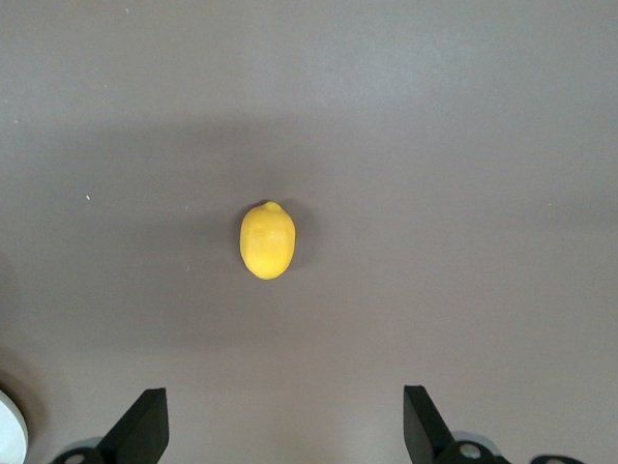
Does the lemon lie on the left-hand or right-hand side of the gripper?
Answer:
left
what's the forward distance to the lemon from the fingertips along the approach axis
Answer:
29 cm
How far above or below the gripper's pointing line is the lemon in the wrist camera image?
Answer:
5 cm up
